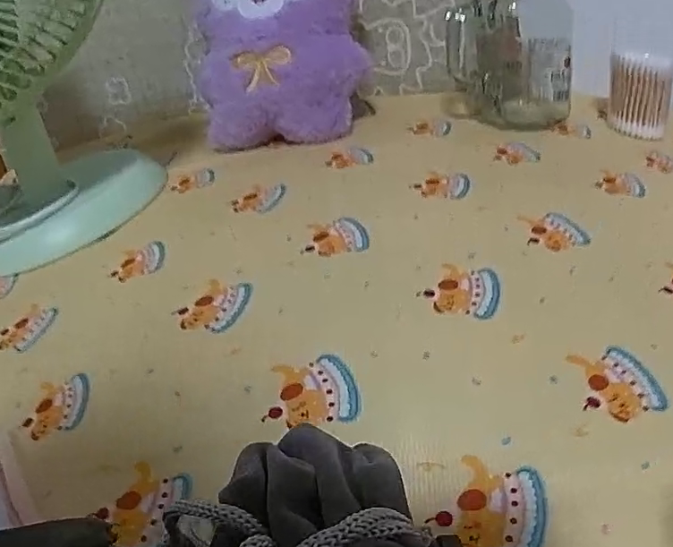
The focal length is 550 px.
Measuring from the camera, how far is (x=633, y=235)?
27.5 centimetres

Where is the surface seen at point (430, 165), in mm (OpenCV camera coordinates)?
(63, -76, 372)

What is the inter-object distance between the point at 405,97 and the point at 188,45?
8.44 inches

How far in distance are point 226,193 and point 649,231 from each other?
10.53 inches

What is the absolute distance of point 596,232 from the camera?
280mm

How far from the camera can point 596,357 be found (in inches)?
7.93

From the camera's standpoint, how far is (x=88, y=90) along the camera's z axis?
0.516 metres

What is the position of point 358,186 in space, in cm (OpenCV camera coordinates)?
(1.4, -5.6, 35.1)

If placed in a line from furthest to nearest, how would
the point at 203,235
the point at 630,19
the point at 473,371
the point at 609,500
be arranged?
the point at 630,19 > the point at 203,235 > the point at 473,371 > the point at 609,500

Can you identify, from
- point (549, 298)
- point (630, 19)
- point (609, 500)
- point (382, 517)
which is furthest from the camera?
point (630, 19)

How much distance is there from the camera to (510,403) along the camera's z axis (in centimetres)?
18.8

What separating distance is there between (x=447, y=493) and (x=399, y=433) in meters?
0.030

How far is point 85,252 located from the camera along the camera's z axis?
345mm

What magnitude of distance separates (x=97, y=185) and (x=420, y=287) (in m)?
0.267

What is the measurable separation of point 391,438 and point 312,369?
0.048 meters

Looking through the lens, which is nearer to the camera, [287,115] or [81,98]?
[287,115]

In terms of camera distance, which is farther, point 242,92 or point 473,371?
point 242,92

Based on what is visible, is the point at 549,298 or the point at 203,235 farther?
the point at 203,235

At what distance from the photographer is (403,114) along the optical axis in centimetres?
47.4

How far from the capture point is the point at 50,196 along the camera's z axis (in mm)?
381

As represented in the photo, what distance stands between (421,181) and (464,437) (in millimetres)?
207

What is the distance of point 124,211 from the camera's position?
0.373 meters

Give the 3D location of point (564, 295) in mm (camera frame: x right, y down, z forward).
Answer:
(103, 6, 236)
